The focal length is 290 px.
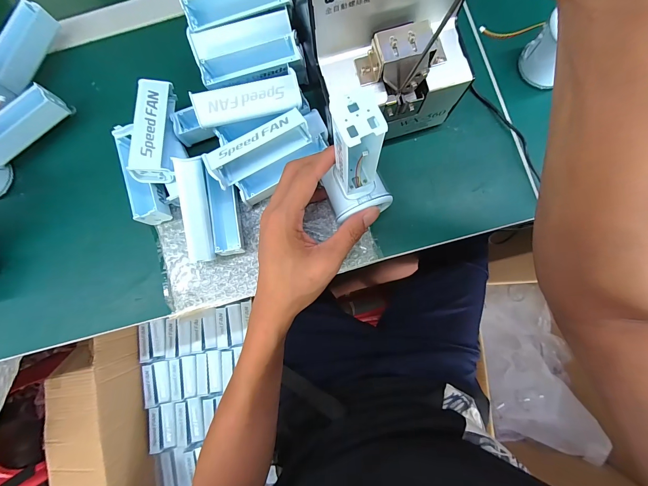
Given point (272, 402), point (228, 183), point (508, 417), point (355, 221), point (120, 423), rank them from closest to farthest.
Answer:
1. point (355, 221)
2. point (228, 183)
3. point (272, 402)
4. point (120, 423)
5. point (508, 417)

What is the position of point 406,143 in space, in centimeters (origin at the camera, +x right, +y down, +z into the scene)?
(9.1, -10.9, 32.3)

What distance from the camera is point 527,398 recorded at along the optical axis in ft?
2.812

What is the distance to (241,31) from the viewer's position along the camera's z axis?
0.290 meters

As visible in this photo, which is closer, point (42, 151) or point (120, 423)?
point (42, 151)

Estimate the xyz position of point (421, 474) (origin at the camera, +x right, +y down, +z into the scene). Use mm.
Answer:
(87, 208, 262)

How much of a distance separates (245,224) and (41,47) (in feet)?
1.039

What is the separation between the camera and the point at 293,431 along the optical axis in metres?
0.398

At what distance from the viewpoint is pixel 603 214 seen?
6.34 inches

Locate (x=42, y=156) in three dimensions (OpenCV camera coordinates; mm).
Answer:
(-329, -101, 343)

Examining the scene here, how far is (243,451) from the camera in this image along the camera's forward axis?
0.294 m

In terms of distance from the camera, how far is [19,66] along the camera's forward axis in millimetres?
327

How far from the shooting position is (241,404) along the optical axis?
29.0cm

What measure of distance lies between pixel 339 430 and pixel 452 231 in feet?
0.907

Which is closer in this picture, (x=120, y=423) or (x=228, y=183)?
(x=228, y=183)

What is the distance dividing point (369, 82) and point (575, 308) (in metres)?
0.245

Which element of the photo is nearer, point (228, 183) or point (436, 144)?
point (228, 183)

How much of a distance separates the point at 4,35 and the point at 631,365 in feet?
2.104

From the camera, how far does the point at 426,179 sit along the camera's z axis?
317 mm

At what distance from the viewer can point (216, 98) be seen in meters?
0.274

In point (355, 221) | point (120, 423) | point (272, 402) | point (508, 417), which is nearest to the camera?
point (355, 221)

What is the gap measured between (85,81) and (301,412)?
506 millimetres

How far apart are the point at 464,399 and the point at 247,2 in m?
0.551
